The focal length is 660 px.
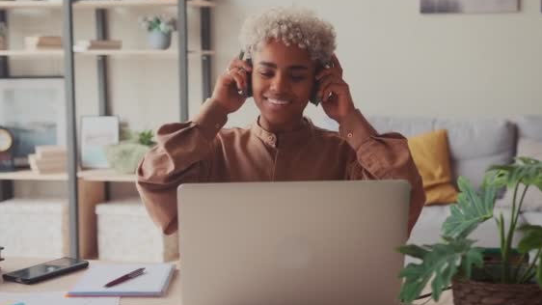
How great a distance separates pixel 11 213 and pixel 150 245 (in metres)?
0.86

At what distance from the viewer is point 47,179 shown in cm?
371

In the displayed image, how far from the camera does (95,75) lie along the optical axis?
4.04 meters

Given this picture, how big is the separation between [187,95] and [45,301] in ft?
7.63

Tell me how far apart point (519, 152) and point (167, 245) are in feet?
6.34

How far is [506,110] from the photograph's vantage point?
3.69m

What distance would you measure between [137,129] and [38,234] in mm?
835

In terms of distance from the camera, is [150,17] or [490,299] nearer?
[490,299]

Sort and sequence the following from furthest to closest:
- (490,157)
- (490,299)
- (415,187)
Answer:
(490,157), (415,187), (490,299)

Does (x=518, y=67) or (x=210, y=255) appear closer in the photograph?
(x=210, y=255)

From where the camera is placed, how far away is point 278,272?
108 cm

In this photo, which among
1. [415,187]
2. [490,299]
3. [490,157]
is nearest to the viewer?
[490,299]

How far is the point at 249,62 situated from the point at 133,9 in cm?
252

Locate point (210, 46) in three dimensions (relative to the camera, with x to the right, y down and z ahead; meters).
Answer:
(-0.36, -0.63, 3.91)

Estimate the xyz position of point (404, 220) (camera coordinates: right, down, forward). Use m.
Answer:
(0.22, 0.11, 1.09)

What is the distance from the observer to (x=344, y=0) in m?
3.79

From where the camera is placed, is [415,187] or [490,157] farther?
[490,157]

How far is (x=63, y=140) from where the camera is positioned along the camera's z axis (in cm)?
404

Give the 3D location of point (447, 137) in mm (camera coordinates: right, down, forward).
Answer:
(925, -79, 3449)

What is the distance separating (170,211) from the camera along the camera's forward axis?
1578 millimetres

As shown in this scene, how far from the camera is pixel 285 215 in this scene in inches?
42.0

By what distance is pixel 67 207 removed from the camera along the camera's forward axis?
3726 millimetres

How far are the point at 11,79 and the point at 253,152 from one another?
281 cm
